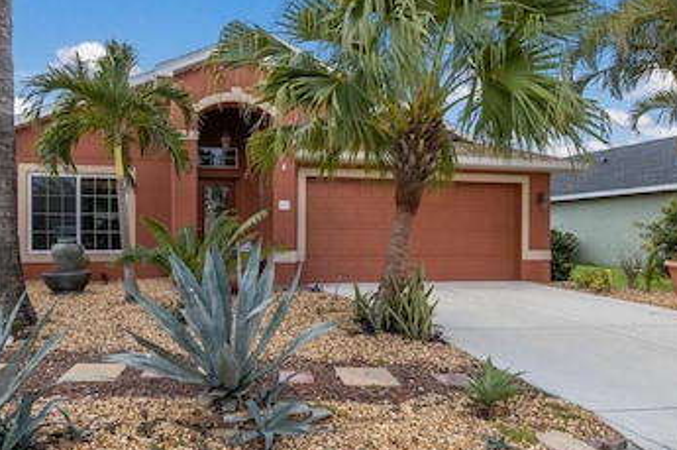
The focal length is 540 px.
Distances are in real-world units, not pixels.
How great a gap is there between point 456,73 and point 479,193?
7.36 metres

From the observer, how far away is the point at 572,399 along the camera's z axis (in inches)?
189

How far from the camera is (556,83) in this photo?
5.56 meters

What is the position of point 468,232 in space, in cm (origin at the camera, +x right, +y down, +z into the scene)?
(289, 15, 1305)

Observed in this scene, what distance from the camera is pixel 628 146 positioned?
24.0m

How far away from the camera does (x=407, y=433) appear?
3673mm

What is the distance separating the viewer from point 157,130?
8224 mm

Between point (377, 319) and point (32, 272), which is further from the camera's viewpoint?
point (32, 272)

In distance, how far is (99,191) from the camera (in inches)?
424

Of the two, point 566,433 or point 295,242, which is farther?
point 295,242

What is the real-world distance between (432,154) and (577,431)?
3.23 m

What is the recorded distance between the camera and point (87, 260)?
1012cm

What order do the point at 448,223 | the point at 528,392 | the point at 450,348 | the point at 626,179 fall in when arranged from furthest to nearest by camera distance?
1. the point at 626,179
2. the point at 448,223
3. the point at 450,348
4. the point at 528,392

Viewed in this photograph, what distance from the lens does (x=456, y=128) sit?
643 cm

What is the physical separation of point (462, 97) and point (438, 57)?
587mm

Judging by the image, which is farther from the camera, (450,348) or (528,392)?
(450,348)

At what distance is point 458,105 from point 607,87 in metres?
6.13

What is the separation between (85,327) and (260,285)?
3843 millimetres

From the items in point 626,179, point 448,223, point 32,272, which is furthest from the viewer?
point 626,179

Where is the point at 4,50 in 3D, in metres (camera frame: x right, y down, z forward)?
(-3.57, -1.87, 5.30)

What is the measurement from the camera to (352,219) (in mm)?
12060

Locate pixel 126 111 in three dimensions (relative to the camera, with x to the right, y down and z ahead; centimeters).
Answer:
(-318, -171, 770)

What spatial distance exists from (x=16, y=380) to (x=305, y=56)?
4398mm
